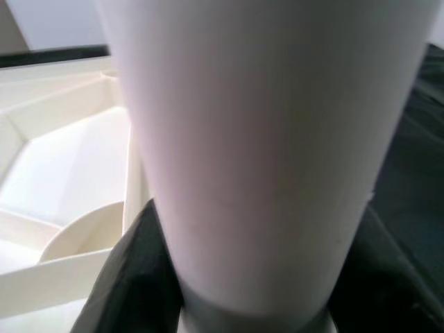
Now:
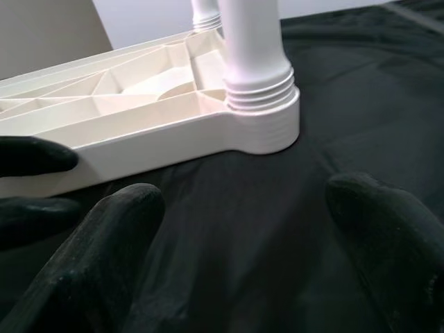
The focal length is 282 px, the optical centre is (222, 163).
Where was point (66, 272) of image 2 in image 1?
on the gripper
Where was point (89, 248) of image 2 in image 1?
on the gripper
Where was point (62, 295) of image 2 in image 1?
on the gripper
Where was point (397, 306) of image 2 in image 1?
on the gripper
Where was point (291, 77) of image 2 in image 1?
moved
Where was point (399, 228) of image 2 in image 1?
on the gripper
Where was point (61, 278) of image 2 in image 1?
on the gripper
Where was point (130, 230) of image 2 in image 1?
on the gripper
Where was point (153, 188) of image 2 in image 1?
on the gripper
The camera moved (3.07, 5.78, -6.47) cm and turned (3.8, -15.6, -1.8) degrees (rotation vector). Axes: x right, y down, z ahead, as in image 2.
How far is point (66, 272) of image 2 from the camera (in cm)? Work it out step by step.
In image 1: it moves with the camera, so can't triangulate
Depth ≈ 5.6 cm
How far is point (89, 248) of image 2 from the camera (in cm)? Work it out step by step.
In image 1: it moves with the camera, so can't triangulate
Depth ≈ 6.1 cm
